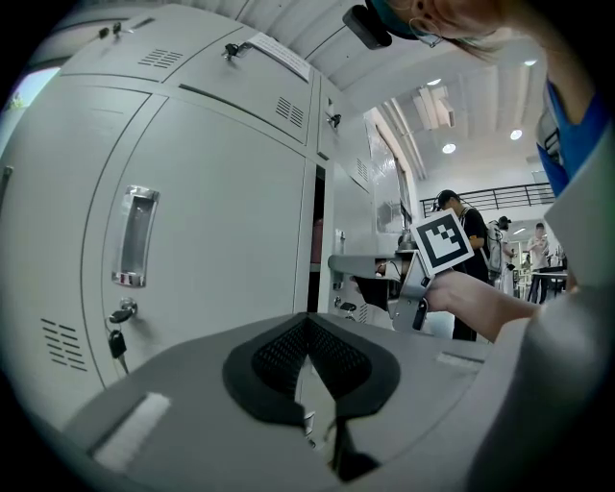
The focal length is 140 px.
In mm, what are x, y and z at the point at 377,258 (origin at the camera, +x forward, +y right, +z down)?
(179, 91, 18)

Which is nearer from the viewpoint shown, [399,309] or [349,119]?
[399,309]

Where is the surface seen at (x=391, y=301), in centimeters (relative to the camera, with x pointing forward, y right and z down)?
(17.5, 11.5, 7.8)

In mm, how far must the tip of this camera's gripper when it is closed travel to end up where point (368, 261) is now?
111

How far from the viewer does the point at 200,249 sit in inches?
5.83

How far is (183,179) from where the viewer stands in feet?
0.439

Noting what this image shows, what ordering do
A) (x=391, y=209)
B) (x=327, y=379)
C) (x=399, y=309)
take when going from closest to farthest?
(x=327, y=379) < (x=399, y=309) < (x=391, y=209)

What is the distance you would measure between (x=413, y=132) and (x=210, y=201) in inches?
225.83

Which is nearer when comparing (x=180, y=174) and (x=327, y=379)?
(x=327, y=379)

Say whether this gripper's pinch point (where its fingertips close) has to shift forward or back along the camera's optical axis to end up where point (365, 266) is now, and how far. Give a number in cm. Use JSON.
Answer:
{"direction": "forward", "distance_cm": 7.9}

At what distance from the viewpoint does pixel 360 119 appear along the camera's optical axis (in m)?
0.509

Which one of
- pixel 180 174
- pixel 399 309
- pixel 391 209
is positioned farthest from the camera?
pixel 391 209

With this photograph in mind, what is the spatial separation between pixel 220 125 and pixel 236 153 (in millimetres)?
54

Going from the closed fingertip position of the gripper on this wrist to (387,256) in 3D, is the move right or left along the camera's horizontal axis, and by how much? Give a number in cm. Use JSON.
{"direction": "right", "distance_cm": 9.5}

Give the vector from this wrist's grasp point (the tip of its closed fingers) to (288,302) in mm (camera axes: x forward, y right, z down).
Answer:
(116, -38, 41)

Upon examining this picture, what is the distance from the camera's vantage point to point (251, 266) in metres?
0.190

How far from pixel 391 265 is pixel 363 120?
2.391 ft

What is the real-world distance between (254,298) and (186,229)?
0.406 ft

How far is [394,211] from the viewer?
2.335 feet

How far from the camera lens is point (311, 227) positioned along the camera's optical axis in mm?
269

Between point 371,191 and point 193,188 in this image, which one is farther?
point 371,191

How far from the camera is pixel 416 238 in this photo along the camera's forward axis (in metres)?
0.149

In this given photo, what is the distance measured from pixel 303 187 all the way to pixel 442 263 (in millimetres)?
246

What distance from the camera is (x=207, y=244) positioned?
0.504ft

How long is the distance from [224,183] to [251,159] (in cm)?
5.9

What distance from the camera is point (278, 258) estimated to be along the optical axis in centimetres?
21.9

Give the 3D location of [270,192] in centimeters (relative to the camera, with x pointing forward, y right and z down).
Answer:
(21.5, -5.7, -8.1)
